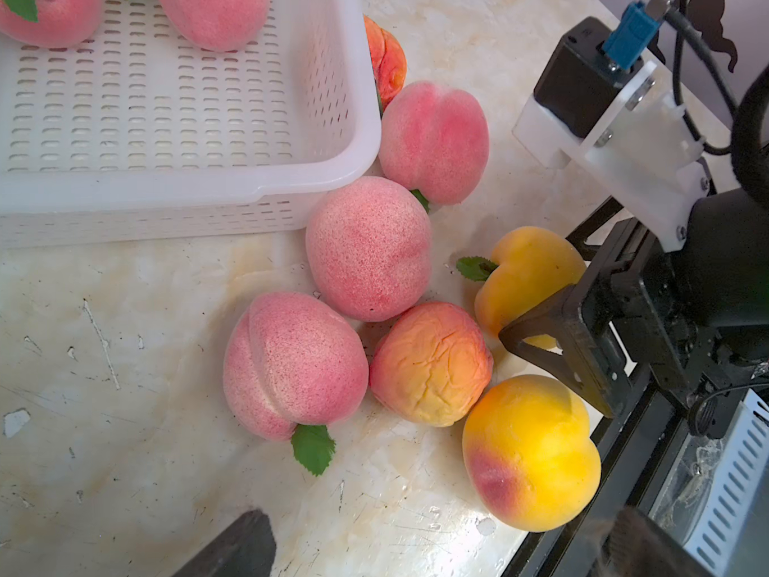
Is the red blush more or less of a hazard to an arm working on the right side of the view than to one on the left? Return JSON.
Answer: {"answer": "more"}
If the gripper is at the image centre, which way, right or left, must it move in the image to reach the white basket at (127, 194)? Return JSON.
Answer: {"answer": "left"}
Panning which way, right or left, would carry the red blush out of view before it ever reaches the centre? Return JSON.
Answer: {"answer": "left"}
